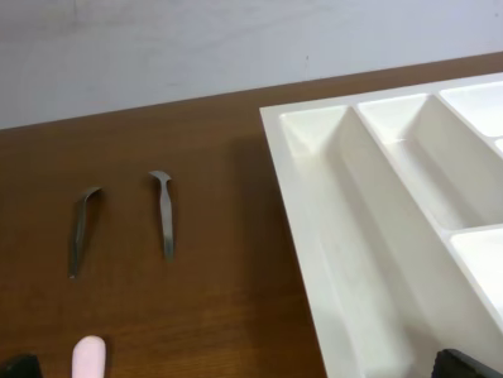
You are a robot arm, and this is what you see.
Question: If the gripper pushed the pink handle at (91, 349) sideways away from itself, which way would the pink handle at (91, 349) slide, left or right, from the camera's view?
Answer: left

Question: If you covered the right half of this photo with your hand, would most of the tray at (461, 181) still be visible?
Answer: no

